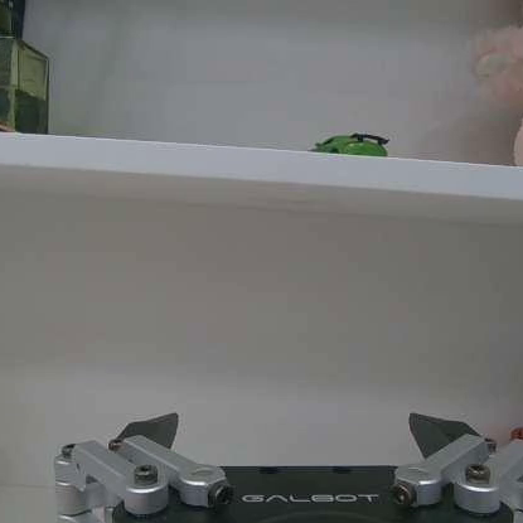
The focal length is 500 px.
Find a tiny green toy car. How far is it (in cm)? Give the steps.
Position in the image: (356, 144)
Opposite edges: (322, 141), (384, 146)
Span in the image = √((384 - 322)² + (146 - 141)²) = 62 px
Physical span ≈ 4.4 cm
Distance from the camera = focal length × physical span / span in the image = 500 × 4.4 / 62 = 35.5 cm
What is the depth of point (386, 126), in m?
0.501
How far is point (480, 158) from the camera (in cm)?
50.2
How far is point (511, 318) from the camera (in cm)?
52.3
